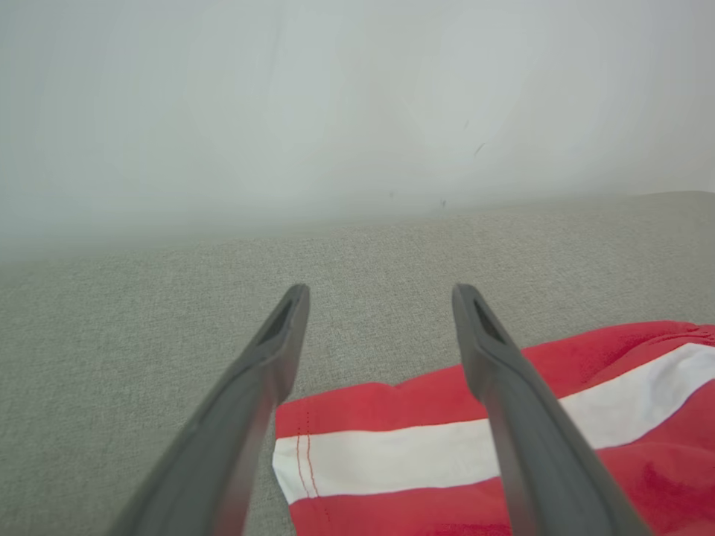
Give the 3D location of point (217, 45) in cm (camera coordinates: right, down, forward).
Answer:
(-12.6, -20.0, 32.2)

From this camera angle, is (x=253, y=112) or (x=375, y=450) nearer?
(x=375, y=450)

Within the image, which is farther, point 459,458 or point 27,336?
point 27,336

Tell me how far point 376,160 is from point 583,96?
0.30 meters

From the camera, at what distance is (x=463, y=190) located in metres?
0.53

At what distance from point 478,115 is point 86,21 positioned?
0.40 m

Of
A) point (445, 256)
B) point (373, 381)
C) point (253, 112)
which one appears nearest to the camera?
point (373, 381)

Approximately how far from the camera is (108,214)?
1.326 ft

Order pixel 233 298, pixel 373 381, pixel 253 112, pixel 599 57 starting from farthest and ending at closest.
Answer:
pixel 599 57, pixel 253 112, pixel 233 298, pixel 373 381

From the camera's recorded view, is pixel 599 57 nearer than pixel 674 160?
Yes

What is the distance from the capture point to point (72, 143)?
13.60 inches

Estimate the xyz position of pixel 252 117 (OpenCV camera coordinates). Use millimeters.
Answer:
(-108, -154, 375)

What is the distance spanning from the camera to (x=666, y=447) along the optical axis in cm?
17.5

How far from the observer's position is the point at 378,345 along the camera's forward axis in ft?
0.78

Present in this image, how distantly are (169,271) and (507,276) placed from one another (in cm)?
26.5

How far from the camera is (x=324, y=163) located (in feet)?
1.43

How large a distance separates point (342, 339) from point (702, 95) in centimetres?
71.1

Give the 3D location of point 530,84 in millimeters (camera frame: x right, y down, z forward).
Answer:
(217, -231, 437)

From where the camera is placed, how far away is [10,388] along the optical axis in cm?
20.3

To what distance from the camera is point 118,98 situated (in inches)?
13.01

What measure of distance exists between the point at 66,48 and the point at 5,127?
9.6 centimetres

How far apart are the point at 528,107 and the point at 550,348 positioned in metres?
0.36

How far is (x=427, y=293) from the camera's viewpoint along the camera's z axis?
274 mm
